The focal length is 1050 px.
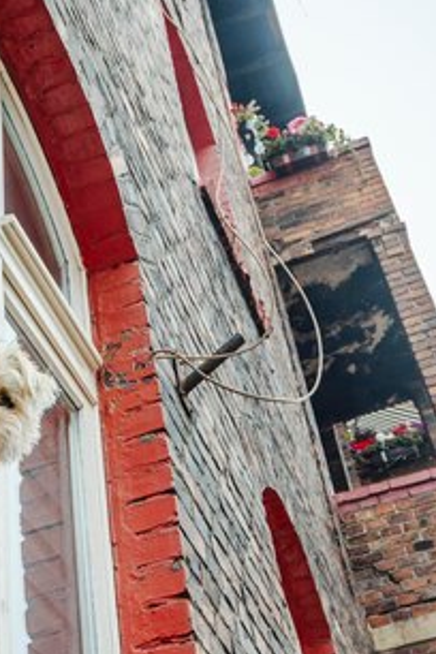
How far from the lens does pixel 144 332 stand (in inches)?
126

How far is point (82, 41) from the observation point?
3663mm

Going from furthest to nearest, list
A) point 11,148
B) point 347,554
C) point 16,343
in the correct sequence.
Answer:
point 347,554 → point 11,148 → point 16,343

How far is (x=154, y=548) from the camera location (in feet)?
8.81

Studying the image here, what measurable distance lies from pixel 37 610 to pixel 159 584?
15.0 inches

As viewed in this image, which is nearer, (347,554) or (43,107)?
(43,107)

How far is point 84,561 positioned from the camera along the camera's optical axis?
2638 millimetres

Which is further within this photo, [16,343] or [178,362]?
[178,362]

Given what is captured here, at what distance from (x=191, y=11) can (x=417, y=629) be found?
5.08 m

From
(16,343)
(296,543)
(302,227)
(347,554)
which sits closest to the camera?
(16,343)

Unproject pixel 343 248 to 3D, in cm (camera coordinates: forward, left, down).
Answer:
(1032, -120, -75)

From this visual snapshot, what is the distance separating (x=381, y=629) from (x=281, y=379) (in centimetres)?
246

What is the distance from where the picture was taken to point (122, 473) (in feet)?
9.43

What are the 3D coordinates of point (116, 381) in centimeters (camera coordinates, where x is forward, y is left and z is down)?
(311, 30, 16)

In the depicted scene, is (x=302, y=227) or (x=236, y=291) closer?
(x=236, y=291)

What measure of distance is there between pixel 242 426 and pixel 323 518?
2688 millimetres

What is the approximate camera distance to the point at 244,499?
12.7 feet

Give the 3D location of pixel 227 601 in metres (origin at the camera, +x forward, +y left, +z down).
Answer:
(3.07, -0.03, 0.81)

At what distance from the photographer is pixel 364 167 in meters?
10.8

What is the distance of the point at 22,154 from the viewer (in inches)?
129

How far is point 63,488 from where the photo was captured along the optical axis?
2750mm

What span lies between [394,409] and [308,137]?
137 inches

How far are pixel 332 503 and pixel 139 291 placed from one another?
5010 millimetres
